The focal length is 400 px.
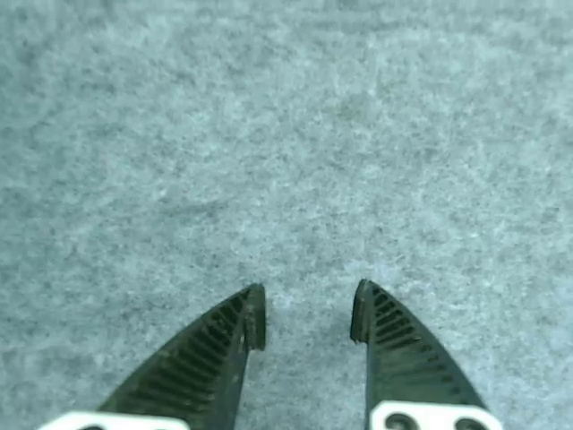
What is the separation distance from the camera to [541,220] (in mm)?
139

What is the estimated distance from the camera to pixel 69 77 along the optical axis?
0.12 m

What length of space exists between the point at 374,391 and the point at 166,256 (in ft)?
0.25

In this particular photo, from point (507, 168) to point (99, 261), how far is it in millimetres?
135

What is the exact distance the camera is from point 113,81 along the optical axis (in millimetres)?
122

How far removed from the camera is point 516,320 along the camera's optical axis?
0.457 feet

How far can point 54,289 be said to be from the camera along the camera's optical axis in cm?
12.2

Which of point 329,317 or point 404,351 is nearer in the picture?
point 404,351

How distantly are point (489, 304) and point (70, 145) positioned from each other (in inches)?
5.67

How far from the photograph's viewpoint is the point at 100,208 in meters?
0.12

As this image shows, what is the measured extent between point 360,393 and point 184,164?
94mm

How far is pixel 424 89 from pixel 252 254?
79 millimetres

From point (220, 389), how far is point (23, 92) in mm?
104

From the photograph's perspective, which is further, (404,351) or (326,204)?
(326,204)

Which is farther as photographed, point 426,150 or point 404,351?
point 426,150

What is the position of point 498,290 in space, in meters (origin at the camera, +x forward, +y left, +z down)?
(0.138, -0.069, 0.025)

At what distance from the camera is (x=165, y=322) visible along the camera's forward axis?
0.13m

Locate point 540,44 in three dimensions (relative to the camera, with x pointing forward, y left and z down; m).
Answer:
(0.138, -0.083, -0.059)

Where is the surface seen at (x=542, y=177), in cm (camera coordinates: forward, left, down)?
(13.9, -8.4, -1.3)

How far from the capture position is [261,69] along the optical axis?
0.418 feet

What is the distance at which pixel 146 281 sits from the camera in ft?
0.41
